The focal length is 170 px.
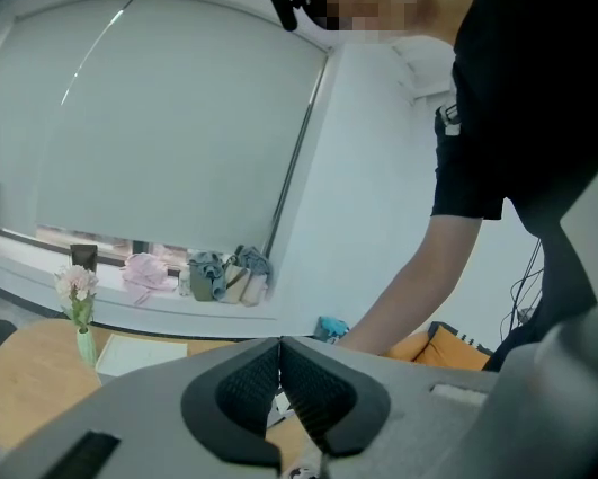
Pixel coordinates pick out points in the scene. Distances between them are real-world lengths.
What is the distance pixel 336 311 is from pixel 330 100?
5.731 ft

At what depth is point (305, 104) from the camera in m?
1.183

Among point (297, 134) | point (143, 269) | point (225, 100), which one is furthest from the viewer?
point (297, 134)

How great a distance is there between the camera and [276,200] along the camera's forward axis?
1.272 metres

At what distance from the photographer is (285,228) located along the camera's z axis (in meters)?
1.200

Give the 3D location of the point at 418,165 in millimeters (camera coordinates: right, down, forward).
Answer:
(1240, -771, 1528)

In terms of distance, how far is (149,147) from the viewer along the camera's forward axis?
777mm

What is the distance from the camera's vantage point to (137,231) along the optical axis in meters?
0.855

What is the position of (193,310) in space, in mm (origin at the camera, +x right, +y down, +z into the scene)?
(-646, 437, 876)

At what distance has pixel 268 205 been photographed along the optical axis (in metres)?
1.255

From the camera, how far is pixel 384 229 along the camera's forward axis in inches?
59.93

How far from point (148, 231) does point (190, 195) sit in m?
0.389

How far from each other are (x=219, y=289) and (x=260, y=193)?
0.725m

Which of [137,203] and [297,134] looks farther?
[297,134]

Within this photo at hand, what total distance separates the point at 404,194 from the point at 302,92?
4.340ft

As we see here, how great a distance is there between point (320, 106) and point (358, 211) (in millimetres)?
906

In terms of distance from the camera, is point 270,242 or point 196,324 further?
point 270,242

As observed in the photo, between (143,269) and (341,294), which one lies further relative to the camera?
(341,294)

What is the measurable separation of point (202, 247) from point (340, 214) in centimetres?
103.7

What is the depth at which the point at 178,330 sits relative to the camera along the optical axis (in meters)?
0.857

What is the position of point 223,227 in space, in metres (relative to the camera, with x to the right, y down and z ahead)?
(-0.536, -0.093, 1.139)

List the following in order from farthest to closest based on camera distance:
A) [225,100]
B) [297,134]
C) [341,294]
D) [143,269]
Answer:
1. [341,294]
2. [297,134]
3. [225,100]
4. [143,269]

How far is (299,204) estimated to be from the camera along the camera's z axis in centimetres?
113.4
